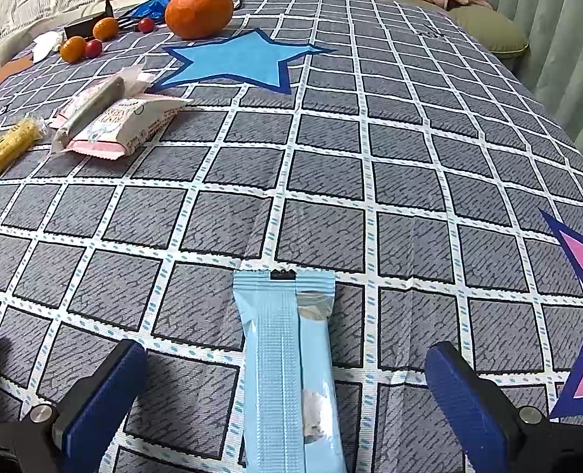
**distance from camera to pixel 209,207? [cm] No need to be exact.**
15 centimeters

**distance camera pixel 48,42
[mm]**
355 millimeters

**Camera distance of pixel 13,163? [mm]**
182 millimeters

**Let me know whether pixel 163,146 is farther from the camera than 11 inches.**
No

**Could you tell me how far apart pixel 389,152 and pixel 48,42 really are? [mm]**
540 millimeters

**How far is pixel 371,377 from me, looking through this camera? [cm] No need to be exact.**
11 centimeters

